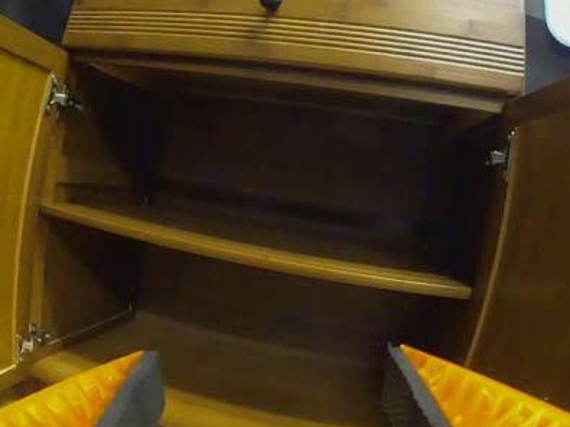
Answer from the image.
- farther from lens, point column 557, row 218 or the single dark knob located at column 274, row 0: The single dark knob located at column 274, row 0.
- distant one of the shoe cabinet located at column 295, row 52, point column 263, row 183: Point column 263, row 183.
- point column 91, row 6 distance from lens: 49.9 centimeters.
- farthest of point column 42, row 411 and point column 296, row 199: Point column 296, row 199.
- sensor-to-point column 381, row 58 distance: 44.8 centimeters.
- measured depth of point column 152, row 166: 81.6 centimeters.
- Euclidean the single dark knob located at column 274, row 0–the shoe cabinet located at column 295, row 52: 7.1 centimeters.
